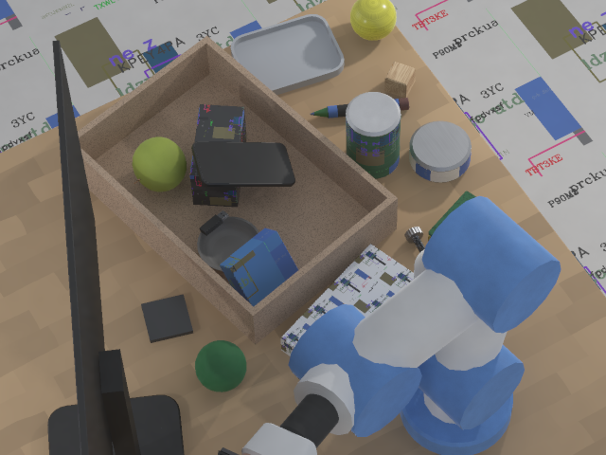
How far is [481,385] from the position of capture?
2464 mm

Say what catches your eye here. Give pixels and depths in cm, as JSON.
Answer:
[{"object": "box", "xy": [258, 266], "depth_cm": 268.5}, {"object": "USB stick", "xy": [213, 223], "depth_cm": 275.2}]

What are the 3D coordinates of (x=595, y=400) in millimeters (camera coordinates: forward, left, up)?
(2633, -375, -222)

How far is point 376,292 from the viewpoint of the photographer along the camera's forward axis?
2688mm

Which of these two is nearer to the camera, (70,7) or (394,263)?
(394,263)

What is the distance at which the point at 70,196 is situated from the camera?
2.204 m

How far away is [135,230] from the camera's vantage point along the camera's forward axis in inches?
109.45

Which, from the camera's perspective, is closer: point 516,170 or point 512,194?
point 512,194

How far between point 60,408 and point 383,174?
1.813 ft

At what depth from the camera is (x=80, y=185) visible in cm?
239.7

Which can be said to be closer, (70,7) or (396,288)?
(396,288)

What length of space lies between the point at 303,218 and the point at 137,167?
23.5 cm

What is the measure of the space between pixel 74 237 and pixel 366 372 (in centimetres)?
42.1

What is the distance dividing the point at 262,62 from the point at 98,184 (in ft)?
1.060

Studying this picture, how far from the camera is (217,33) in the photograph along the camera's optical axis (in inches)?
147.64

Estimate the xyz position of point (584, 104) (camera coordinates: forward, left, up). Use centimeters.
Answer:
(364.5, -50.1, 21.8)

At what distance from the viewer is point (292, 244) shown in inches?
109.00

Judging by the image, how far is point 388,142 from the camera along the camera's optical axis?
2.758 m
